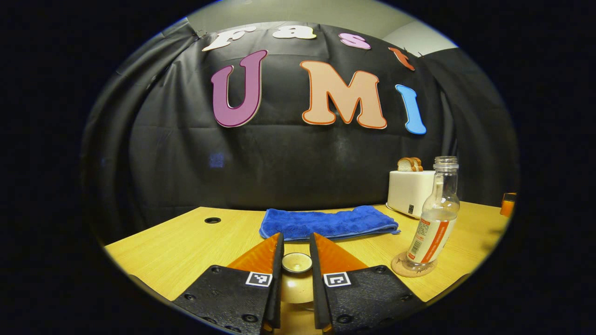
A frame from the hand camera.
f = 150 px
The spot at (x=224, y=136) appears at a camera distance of 0.484 m.
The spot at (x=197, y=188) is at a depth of 0.492 m.
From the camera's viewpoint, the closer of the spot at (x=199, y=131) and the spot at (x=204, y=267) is the spot at (x=204, y=267).
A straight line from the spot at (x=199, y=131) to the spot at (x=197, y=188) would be 0.251 m long.
